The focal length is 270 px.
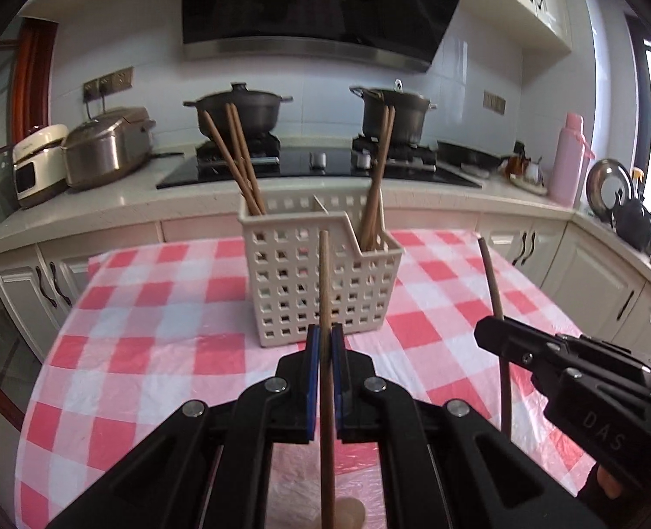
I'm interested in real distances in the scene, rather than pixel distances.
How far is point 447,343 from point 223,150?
1.051 feet

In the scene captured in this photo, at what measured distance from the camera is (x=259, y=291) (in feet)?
0.746

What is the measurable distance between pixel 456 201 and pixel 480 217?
0.439 ft

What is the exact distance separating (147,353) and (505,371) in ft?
1.071

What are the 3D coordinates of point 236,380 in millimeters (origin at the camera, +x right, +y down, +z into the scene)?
(-86, 112, 232)

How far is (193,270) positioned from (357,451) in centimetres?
34.3

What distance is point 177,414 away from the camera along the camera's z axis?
62 millimetres

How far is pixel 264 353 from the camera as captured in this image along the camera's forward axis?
0.264 m

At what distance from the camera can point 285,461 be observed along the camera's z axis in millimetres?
168

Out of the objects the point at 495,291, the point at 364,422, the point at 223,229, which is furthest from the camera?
the point at 223,229

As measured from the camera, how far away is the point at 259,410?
0.068 metres

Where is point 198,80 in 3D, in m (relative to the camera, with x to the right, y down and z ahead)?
(-0.462, -0.674, 0.723)

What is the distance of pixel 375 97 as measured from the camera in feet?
2.061

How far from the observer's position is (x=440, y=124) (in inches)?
40.54

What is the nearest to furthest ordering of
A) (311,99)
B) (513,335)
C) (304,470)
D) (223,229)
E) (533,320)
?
(513,335)
(304,470)
(533,320)
(223,229)
(311,99)

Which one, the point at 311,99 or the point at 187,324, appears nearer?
the point at 187,324

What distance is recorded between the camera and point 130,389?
0.196 metres

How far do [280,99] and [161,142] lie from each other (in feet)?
1.799

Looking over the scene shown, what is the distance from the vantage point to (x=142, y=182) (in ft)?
1.682

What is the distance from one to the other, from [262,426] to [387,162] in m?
0.733

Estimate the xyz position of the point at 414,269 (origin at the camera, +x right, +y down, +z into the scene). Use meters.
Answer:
(0.146, 0.009, 0.424)

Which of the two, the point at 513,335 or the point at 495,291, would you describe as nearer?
the point at 513,335

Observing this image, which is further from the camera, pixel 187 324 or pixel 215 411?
pixel 187 324
